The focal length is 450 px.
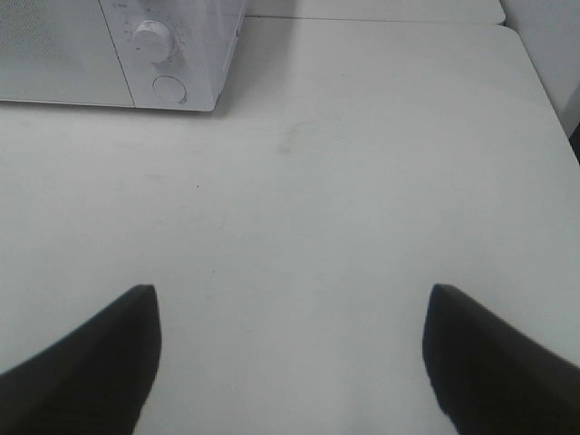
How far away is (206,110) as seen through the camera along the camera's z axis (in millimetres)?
520

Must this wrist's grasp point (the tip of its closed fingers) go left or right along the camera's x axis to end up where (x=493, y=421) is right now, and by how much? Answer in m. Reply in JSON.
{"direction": "right", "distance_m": 0.038}

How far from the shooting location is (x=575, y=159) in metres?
0.49

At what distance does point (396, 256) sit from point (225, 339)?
0.17m

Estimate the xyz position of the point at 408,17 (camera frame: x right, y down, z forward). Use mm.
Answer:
(179, -277, 692)

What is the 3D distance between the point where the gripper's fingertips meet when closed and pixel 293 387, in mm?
239

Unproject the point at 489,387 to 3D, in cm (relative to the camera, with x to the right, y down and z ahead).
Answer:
(3.9, 3.6, 8.8)

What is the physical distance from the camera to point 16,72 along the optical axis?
1.641 feet

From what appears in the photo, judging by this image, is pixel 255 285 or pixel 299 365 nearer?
pixel 299 365

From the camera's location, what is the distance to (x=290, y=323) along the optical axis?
36.8 centimetres

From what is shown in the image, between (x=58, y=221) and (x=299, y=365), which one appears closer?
(x=299, y=365)

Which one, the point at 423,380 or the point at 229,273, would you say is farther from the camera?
the point at 229,273

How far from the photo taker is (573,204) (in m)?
0.45

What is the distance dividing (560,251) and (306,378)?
0.848 feet

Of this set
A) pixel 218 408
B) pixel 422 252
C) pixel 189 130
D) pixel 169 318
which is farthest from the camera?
pixel 189 130

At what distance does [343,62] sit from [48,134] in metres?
0.38

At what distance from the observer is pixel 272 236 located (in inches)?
16.73

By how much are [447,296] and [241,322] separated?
0.28m

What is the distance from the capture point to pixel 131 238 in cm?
42.3

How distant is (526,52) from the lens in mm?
628

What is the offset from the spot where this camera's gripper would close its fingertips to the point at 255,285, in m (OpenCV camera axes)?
(-0.031, 0.043, 0.270)

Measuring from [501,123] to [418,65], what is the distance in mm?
142

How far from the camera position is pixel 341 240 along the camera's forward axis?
1.381 feet

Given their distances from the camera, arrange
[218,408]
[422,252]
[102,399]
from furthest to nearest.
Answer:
[422,252]
[218,408]
[102,399]

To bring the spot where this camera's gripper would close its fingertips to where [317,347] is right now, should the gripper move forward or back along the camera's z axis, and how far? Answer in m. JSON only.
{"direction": "forward", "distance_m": 0.234}

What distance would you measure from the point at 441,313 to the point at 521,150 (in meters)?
0.46

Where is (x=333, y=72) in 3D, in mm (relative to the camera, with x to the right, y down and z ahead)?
(58, -170, 599)
